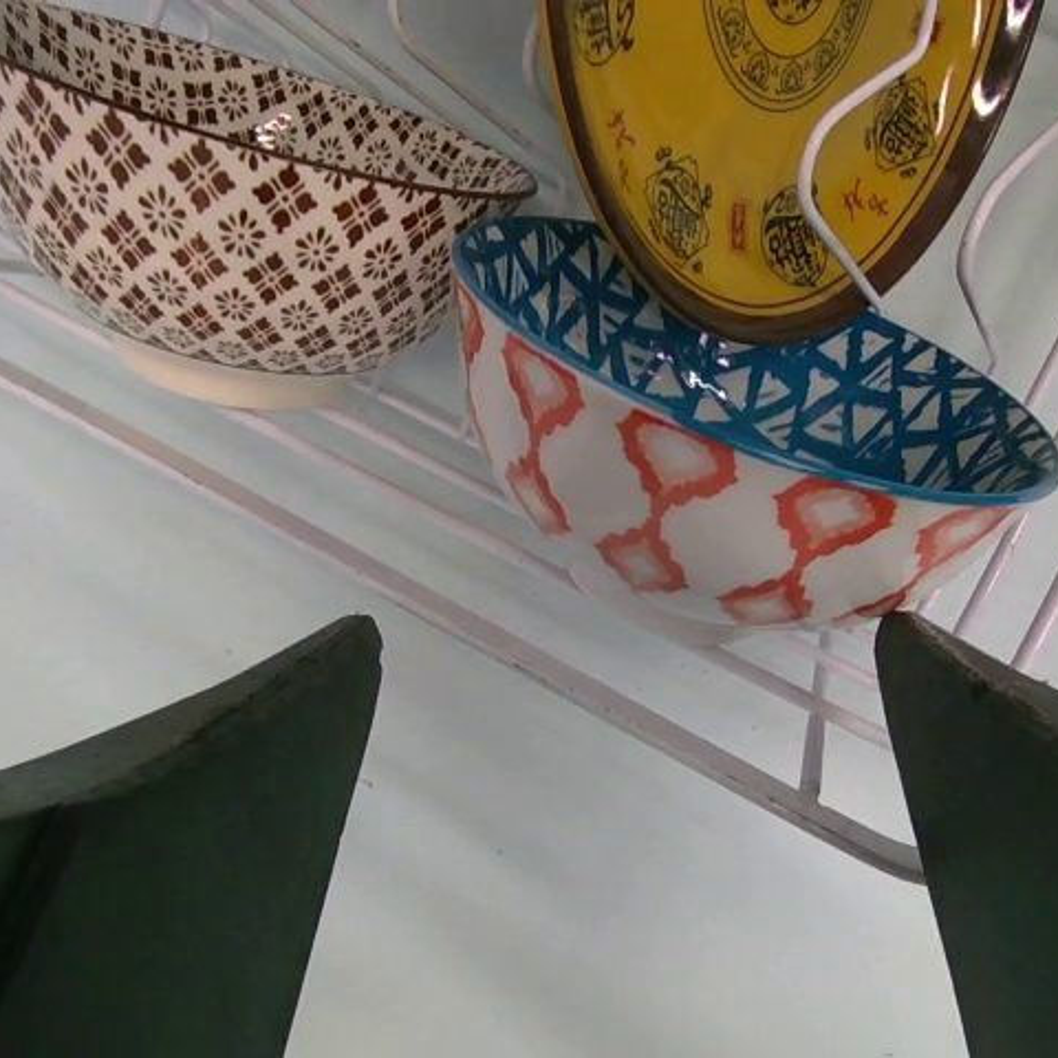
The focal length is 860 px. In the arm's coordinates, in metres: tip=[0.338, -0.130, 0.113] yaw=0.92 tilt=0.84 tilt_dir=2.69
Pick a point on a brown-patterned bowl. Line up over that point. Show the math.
Brown-patterned bowl: pixel (166, 159)
Where the gripper would land: (708, 574)
Error right in the image ≈ -0.078 m
Error up in the image ≈ 0.084 m
Image right, in the arm's axes = (cos(yaw), sin(yaw)) = (cos(0.92), sin(0.92)) = (0.606, 0.796)
Image up, in the arm's axes = (-sin(yaw), cos(yaw)) = (-0.796, 0.606)
Move = error right × image right + error up × image up = -0.078 × (0.606, 0.796) + 0.084 × (-0.796, 0.606) = (-0.114, -0.011) m
New position = tip + move = (0.338, -0.130) + (-0.114, -0.011) = (0.224, -0.141) m
Length of the move = √((-0.114)² + (-0.011)²) = 0.115 m
Lined up before moving (within 0.02 m)? 0.115 ≥ 0.02, so no
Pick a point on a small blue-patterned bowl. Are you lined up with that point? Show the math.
Small blue-patterned bowl: pixel (801, 483)
Where the gripper would land: (708, 574)
Error right in the image ≈ 0.031 m
Error up in the image ≈ 0.026 m
Image right, in the arm's axes = (cos(yaw), sin(yaw)) = (cos(0.92), sin(0.92)) = (0.606, 0.796)
Image up, in the arm's axes = (-sin(yaw), cos(yaw)) = (-0.796, 0.606)
Move = error right × image right + error up × image up = 0.031 × (0.606, 0.796) + 0.026 × (-0.796, 0.606) = (-0.002, 0.040) m
New position = tip + move = (0.338, -0.130) + (-0.002, 0.040) = (0.336, -0.090) m
Length of the move = √((-0.002)² + 0.040²) = 0.040 m
Lined up (within 0.02 m)? 0.040 ≥ 0.02, so no
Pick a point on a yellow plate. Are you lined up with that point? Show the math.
Yellow plate: pixel (695, 100)
Where the gripper would land: (708, 574)
Error right in the image ≈ 0.009 m
Error up in the image ≈ 0.102 m
Image right, in the arm's axes = (cos(yaw), sin(yaw)) = (cos(0.92), sin(0.92)) = (0.606, 0.796)
Image up, in the arm's axes = (-sin(yaw), cos(yaw)) = (-0.796, 0.606)
Move = error right × image right + error up × image up = 0.009 × (0.606, 0.796) + 0.102 × (-0.796, 0.606) = (-0.076, 0.069) m
New position = tip + move = (0.338, -0.130) + (-0.076, 0.069) = (0.262, -0.061) m
Length of the move = √((-0.076)² + 0.069²) = 0.103 m
Lined up (within 0.02 m)? 0.103 ≥ 0.02, so no
